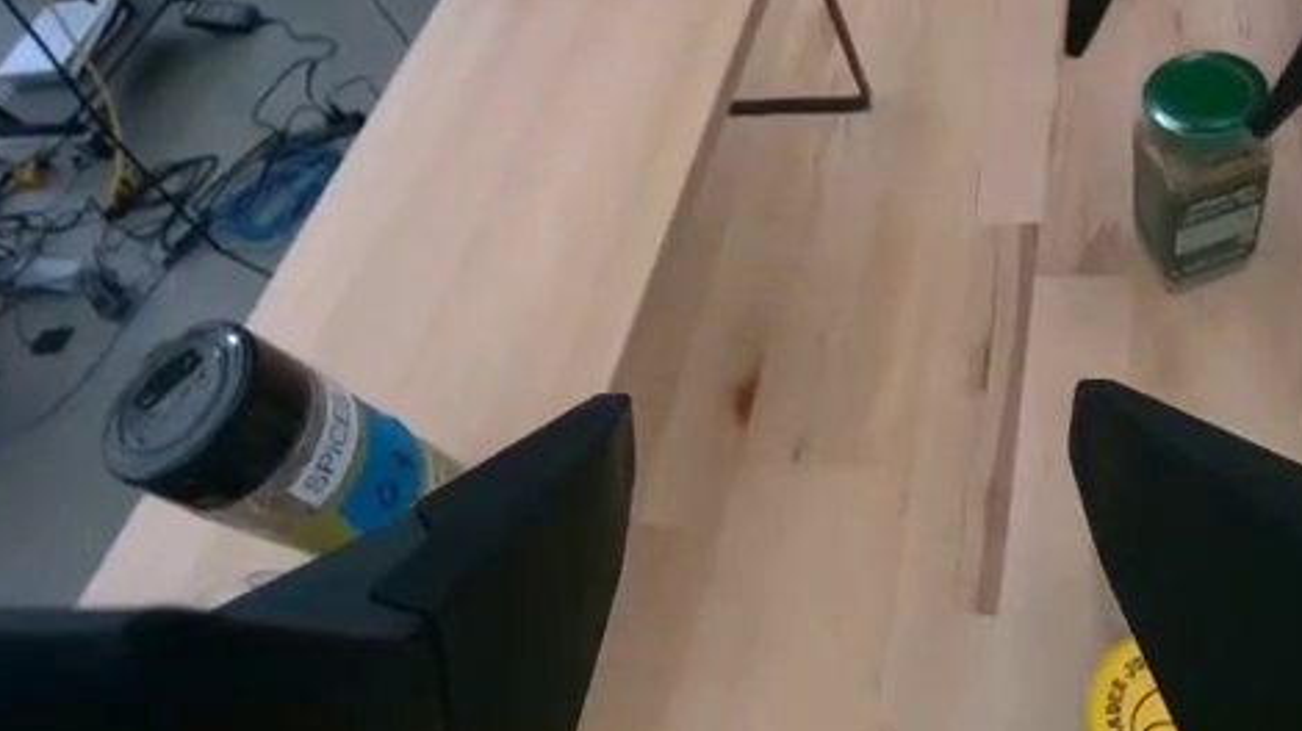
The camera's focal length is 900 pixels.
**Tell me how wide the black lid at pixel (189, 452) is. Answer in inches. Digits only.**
1.5

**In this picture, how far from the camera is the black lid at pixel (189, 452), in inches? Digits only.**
8.2

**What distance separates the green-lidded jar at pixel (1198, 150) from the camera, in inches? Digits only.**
13.5

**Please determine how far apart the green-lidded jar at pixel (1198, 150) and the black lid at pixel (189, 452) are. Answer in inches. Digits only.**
13.4

